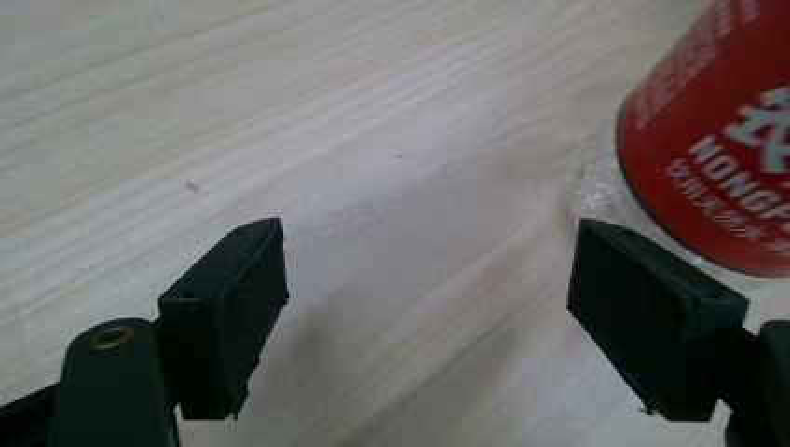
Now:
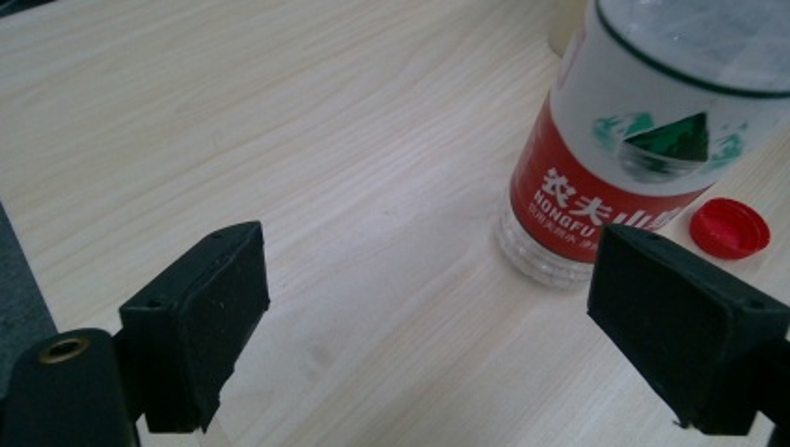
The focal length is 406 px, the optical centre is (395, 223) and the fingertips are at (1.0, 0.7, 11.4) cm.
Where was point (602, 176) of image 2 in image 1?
out of view
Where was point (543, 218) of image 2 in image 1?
[699, 190]
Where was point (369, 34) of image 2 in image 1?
out of view
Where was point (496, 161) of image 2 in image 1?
[567, 96]
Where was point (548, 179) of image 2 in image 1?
[755, 113]
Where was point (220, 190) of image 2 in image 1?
[150, 98]
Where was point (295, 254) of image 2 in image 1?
[254, 206]
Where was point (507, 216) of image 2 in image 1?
[583, 180]
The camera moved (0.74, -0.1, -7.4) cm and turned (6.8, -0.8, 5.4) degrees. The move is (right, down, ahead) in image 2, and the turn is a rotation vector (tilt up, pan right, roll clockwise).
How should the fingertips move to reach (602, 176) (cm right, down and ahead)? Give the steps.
Match in image 1: out of view, so can't triangulate
Estimated depth ≈ 12.6 cm
Right of the camera = (x - centre x) * depth / focal length = (602 - 395) * 12.6 / 406 = 6.4 cm
Down from the camera = (y - centre y) * depth / focal length = (176 - 223) * 12.6 / 406 = -1.5 cm
From the fingertips = (right, down, depth) - fingertips = (6.4, -1.5, 12.6) - (1.0, 0.7, 11.4) = (5.4, -2.2, 1.2) cm
Is that point where the fingertips would close? no
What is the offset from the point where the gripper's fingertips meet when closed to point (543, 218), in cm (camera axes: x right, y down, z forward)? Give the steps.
Match in image 1: (699, 190)
Lens distortion: small
Corrected for the turn = (699, 190) rotated by (-6.8, 0.8, -5.4) degrees = (704, 209)
Parallax in x = 704 - 543 = 161 px
Pixels from centre = 704 - 395 = 309 px
Depth = (focal length * move right - pixels from centre * move ahead) / parallax = (406 * 0.74 - 309 * (-7.4)) / 161 = (300.44 - (-2286.6)) / 161 = 2587.04 / 161 = 16.1 cm
Right of the camera = (x - centre x) * depth / focal length = (543 - 395) * 16.1 / 406 = 5.9 cm
Down from the camera = (y - centre y) * depth / focal length = (218 - 223) * 16.1 / 406 = -0.2 cm
From the fingertips = (right, down, depth) - fingertips = (5.9, -0.2, 16.1) - (1.0, 0.7, 11.4) = (4.9, -0.9, 4.7) cm
Is that point where the fingertips would close? no
